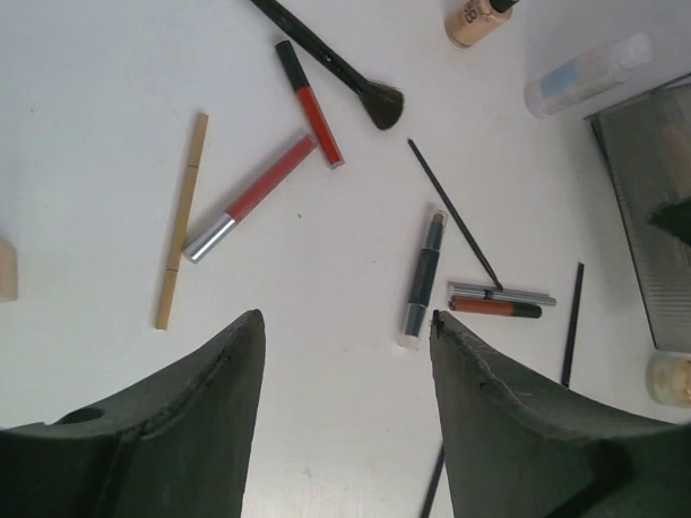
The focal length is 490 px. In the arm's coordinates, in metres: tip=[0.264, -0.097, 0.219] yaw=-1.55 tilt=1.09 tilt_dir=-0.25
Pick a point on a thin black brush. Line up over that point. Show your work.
Thin black brush: pixel (380, 97)
Where the gripper would land: (208, 329)
Error right in the picture ≈ 0.128 m
Error up in the picture ≈ 0.191 m
Picture right, in the arm's axes = (cos(yaw), sin(yaw)) = (cos(-1.55), sin(-1.55)) = (0.021, -1.000)
Picture up, in the arm's axes = (-sin(yaw), cos(yaw)) = (1.000, 0.021)
Move = error right × picture right + error up × picture up = 0.128 × (0.021, -1.000) + 0.191 × (1.000, 0.021) = (0.194, -0.124) m
Goal = tip + move = (0.264, -0.097) + (0.194, -0.124) = (0.458, -0.221) m
Distance to move = √(0.194² + (-0.124)²) = 0.230 m
Lined up before the move (within 0.02 m)? 0.230 ≥ 0.02, so no
